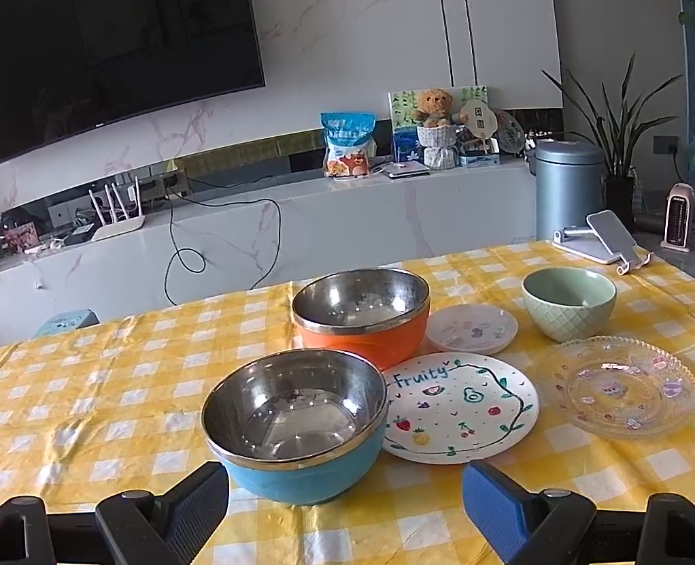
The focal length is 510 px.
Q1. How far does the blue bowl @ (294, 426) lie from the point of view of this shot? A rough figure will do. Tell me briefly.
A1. Maybe 0.35 m.

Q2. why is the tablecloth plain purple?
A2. it's not plain purple, it's a yellow and white check.

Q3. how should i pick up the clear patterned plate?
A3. grip it gently by the rim and keep it level, since it could be breakable.

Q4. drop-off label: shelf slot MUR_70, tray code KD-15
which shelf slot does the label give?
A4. slot MUR_70

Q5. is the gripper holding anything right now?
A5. no, there's nothing between its open fingers.

